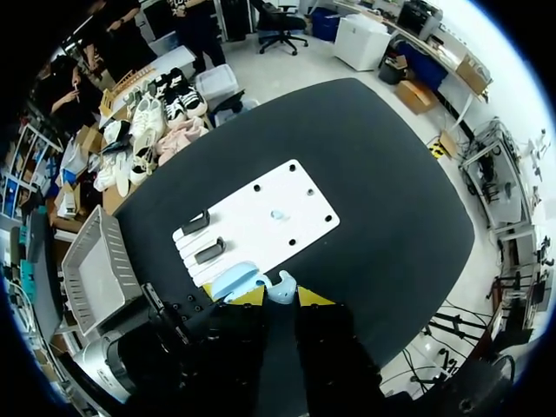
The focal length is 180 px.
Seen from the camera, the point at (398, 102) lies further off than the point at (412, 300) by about 106.9 centimetres.
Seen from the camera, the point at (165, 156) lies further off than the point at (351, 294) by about 26.4 centimetres.
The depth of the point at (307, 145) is 37.8 centimetres.
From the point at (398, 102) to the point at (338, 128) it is 179.6 centimetres.
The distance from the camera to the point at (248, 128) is 39.0 centimetres.
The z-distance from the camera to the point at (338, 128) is 39.1 centimetres.
